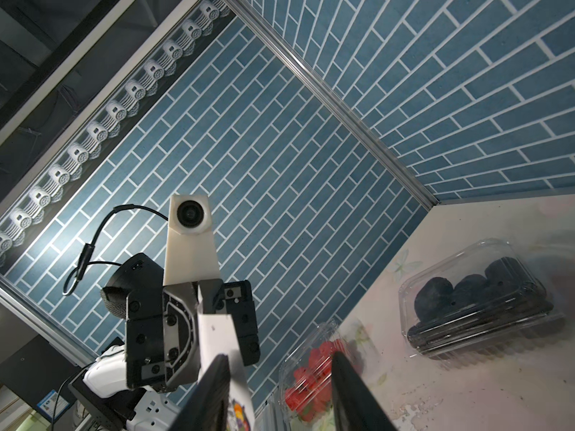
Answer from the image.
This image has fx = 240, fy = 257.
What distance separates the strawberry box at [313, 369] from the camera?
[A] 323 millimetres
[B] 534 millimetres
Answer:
B
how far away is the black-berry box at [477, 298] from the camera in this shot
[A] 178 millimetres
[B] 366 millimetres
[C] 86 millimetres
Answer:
B
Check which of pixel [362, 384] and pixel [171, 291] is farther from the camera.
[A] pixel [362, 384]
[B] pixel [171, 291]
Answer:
B
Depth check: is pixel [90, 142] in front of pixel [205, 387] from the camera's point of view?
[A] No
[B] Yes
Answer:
A
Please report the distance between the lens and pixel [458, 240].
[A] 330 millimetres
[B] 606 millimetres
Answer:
B
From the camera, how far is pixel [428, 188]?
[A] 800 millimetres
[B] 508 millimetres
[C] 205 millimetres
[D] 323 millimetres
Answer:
A
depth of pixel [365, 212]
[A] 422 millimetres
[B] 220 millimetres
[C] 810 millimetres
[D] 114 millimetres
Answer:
C
